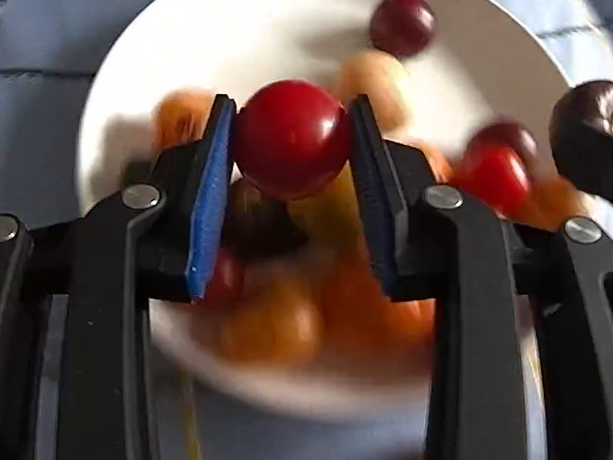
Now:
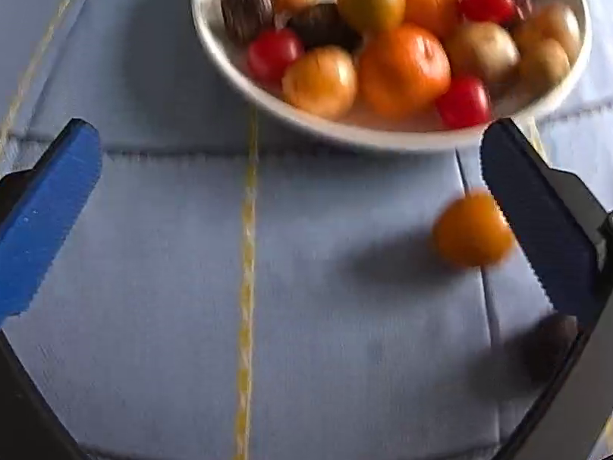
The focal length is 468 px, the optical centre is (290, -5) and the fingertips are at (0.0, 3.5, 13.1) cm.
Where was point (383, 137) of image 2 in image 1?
[355, 400]
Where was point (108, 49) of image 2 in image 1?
out of view
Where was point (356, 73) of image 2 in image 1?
[319, 319]
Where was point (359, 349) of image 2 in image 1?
out of view
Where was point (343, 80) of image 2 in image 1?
[303, 335]
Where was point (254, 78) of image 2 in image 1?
[177, 309]
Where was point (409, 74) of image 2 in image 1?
[391, 319]
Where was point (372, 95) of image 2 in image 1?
[339, 334]
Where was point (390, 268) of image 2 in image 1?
out of view
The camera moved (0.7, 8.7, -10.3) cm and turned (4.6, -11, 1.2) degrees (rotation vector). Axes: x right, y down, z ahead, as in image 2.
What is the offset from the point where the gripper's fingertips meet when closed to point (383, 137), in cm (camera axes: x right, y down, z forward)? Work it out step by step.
In image 1: (355, 400)
Lens distortion: too large to triangulate
Depth ≈ 20.1 cm
Right of the camera ≈ 4.2 cm
Down from the camera ≈ 6.4 cm
Offset = (right, down, depth) − fingertips = (4.2, 6.4, 20.1) − (0.0, 3.5, 13.1) = (4.2, 2.9, 7.0) cm
Is that point where the fingertips would close? no
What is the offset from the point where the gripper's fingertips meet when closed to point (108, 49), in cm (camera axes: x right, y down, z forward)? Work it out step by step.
In image 1: out of view, so can't triangulate
Depth ≈ 30.2 cm
Right of the camera ≈ -12.4 cm
Down from the camera ≈ 3.7 cm
Offset = (right, down, depth) − fingertips = (-12.4, 3.7, 30.2) − (0.0, 3.5, 13.1) = (-12.4, 0.2, 17.1) cm
Is that point where the fingertips would close? no
